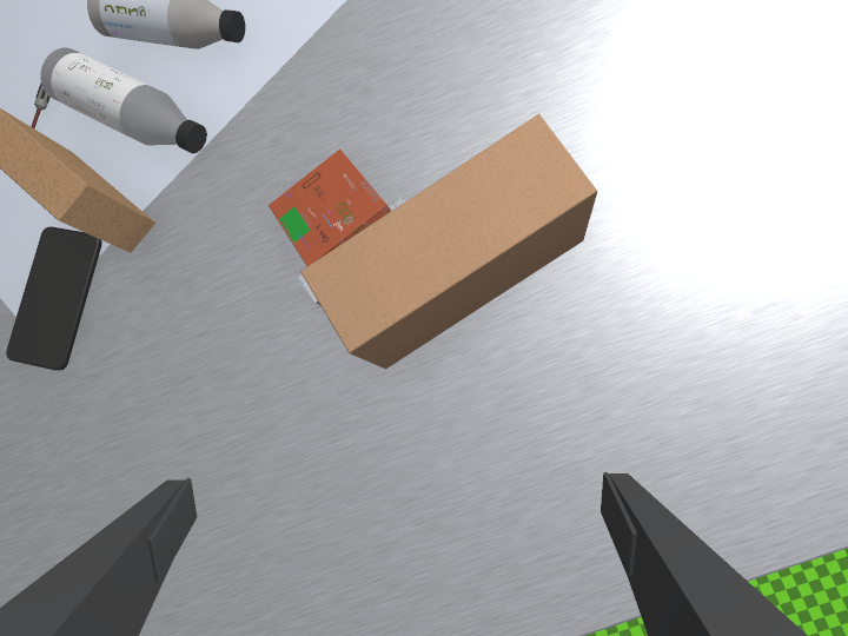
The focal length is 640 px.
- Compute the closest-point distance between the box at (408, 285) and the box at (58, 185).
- 22.5 cm
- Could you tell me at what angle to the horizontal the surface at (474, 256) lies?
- 0°
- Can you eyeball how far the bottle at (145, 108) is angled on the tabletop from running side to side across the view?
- 29°
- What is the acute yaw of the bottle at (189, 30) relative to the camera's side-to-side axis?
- 14°
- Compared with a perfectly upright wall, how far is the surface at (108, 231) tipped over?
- 0°
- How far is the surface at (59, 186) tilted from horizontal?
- 0°
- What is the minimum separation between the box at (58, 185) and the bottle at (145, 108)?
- 3.9 cm
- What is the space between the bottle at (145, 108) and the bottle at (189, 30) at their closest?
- 3.0 cm
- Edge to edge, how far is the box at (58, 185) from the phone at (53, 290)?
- 0.9 cm
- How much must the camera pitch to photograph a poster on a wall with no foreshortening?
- 76°
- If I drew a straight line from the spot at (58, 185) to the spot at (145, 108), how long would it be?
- 11.9 cm
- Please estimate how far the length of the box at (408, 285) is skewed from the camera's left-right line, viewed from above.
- 32°
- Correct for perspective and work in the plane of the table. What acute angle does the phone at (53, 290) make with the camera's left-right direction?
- 78°
